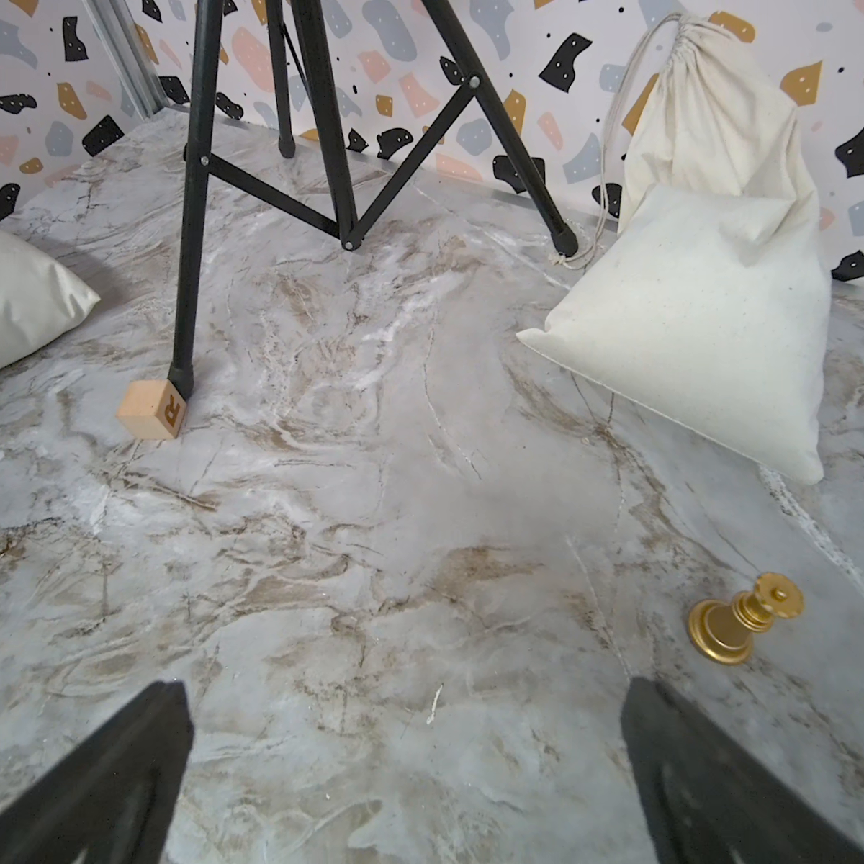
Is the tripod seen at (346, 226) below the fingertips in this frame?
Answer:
No.
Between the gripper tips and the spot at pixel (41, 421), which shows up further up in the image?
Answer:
The spot at pixel (41, 421) is further up in the image.
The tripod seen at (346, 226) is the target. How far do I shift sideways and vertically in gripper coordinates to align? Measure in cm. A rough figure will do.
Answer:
The sideways and vertical offset from the gripper's axis to the tripod seen at (346, 226) is 6 centimeters left and 5 centimeters up.
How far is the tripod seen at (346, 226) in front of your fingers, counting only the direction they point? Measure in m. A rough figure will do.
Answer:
About 0.38 meters, forward only.
